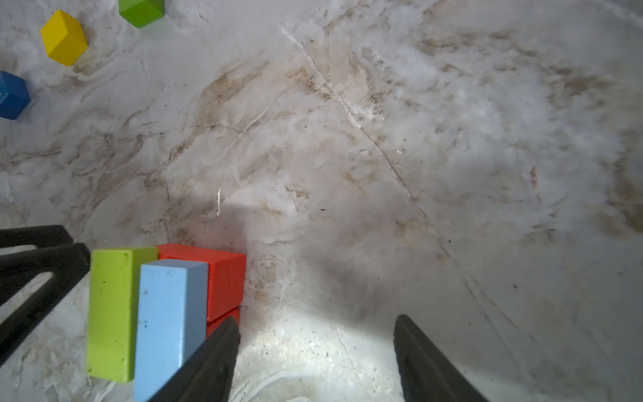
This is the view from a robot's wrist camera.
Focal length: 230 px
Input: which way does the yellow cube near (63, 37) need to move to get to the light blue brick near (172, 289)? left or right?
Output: right
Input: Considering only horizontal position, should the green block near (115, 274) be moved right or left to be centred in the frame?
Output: right
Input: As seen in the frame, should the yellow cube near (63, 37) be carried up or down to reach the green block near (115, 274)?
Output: down
